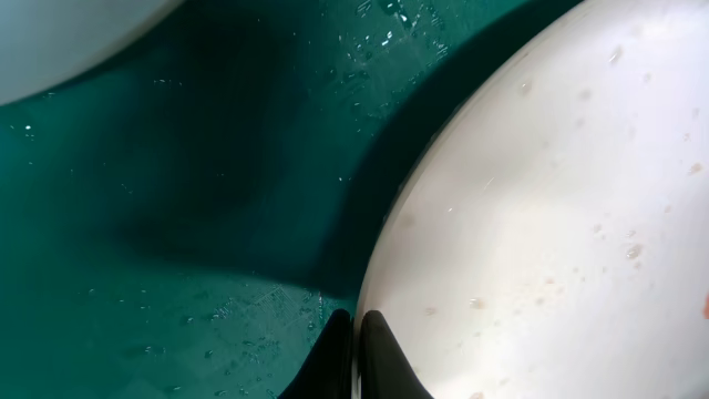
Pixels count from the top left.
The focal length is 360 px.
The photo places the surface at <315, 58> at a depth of eight centimetres.
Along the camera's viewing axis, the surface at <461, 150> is nine centimetres out.
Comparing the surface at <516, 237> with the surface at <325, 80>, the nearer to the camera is the surface at <325, 80>.
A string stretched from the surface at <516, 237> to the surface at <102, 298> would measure twelve centimetres.
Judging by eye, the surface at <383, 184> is nine centimetres from the camera.
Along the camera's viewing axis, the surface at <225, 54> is eight centimetres out.
